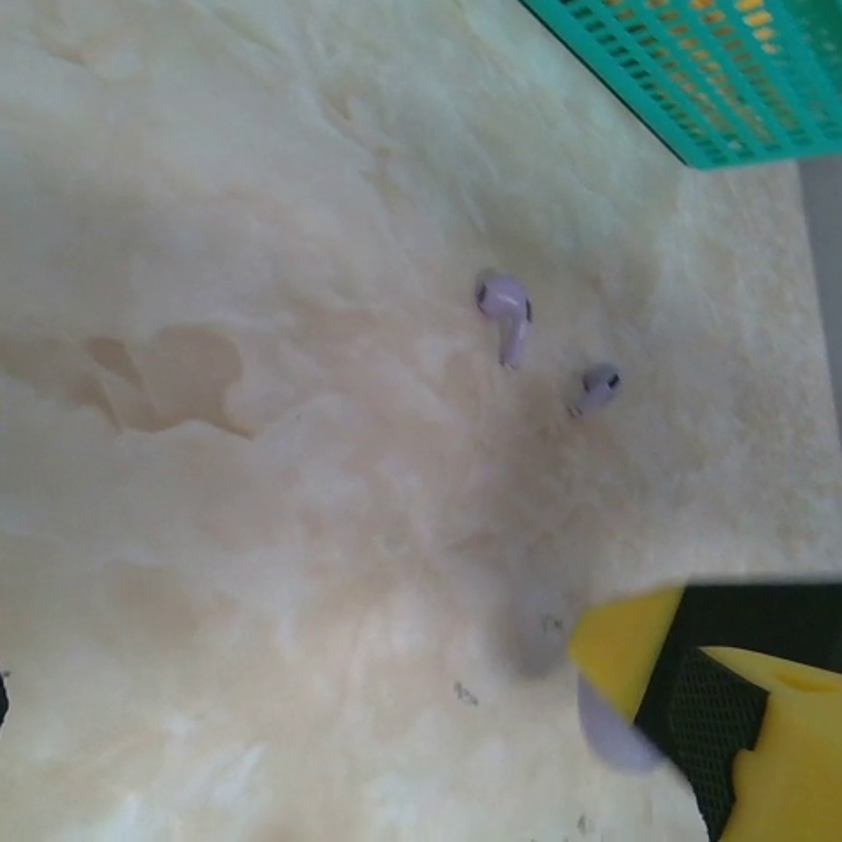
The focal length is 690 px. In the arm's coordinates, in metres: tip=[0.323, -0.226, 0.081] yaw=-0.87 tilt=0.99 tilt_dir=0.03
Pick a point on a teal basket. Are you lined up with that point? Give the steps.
Teal basket: pixel (735, 79)
Spot straight below the gripper: (114, 652)
Offset right in the image ≈ 0.253 m
Offset up in the image ≈ 0.249 m
Image right, in the arm's axes = (cos(yaw), sin(yaw)) = (cos(-0.87), sin(-0.87)) = (0.645, -0.764)
Image up, in the arm's axes = (-sin(yaw), cos(yaw)) = (0.764, 0.645)
Move = offset right × image right + offset up × image up = 0.253 × (0.645, -0.764) + 0.249 × (0.764, 0.645) = (0.353, -0.033) m
Target = tip + move = (0.323, -0.226) + (0.353, -0.033) = (0.676, -0.259) m
Distance to move = √(0.353² + (-0.033)²) = 0.355 m
Lined up (within 0.02 m)? 0.355 ≥ 0.02, so no
